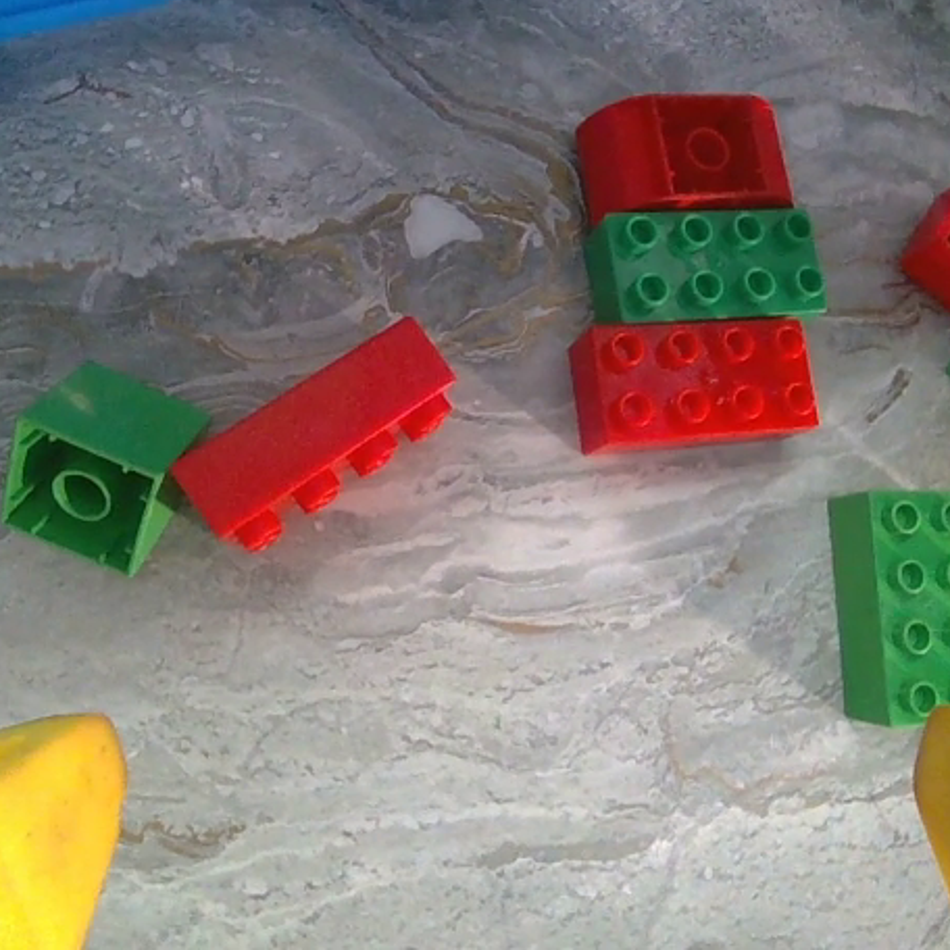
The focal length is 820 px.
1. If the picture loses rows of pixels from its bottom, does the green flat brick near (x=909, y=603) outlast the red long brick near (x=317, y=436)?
No.
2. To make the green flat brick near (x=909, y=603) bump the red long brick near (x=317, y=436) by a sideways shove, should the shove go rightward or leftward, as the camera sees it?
Leftward.
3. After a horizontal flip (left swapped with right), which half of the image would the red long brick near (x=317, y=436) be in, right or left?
Right.
